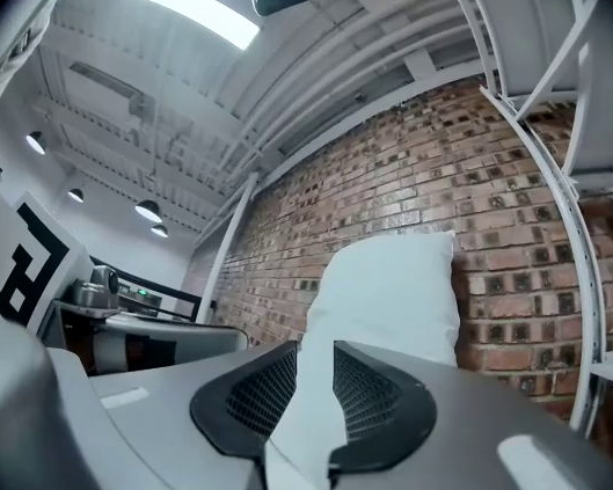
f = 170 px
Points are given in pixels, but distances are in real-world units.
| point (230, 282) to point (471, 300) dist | 177.8 cm |
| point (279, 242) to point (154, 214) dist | 268.0 cm |
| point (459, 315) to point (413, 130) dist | 86.7 cm |
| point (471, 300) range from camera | 32.7 cm |
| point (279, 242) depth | 119.2 cm |
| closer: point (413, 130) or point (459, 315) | point (459, 315) |
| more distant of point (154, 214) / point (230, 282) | point (154, 214) |
